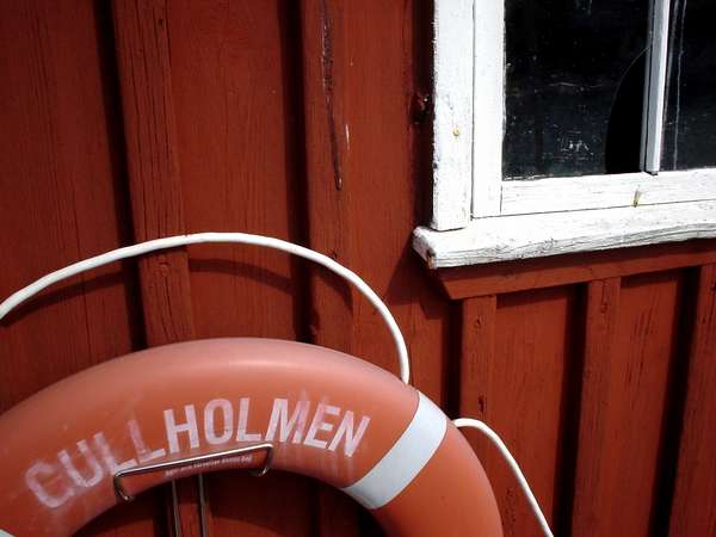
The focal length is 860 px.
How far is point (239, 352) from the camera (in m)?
1.001
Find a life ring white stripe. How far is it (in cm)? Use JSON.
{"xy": [402, 457], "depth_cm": 103.8}
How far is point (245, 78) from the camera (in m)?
1.027
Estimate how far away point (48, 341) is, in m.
1.028
